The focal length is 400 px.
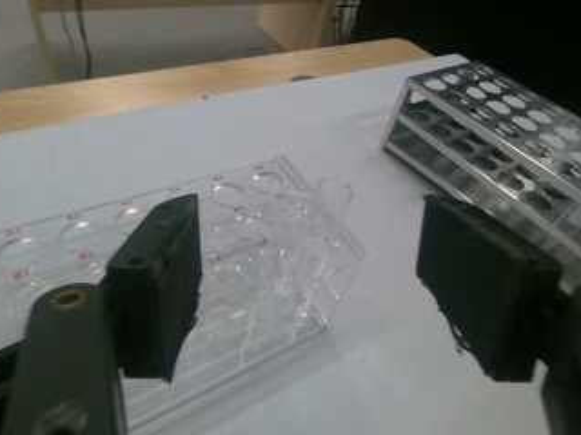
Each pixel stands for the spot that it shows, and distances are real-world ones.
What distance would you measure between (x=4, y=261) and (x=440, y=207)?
0.162 m

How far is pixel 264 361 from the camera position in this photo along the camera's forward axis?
0.217 meters

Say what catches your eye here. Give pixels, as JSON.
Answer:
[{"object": "clear rack", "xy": [267, 249]}]

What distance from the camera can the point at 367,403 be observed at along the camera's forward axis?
21.2cm

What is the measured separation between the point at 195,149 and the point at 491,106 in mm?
240

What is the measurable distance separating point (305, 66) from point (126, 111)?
24.5 centimetres

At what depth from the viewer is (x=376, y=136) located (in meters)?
0.393

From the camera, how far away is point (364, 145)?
379 mm

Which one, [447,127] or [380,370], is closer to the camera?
[380,370]

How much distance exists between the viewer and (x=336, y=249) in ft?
0.618

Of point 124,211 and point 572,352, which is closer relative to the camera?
point 572,352

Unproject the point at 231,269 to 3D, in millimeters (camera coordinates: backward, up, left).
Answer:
(-169, -22, 26)

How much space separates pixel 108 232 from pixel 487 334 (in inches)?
5.98

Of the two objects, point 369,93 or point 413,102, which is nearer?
point 413,102

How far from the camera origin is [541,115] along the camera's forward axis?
318mm

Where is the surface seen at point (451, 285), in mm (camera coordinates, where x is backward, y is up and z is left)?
(-93, -16, -37)

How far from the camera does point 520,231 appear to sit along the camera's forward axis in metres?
0.303

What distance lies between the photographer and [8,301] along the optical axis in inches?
5.57
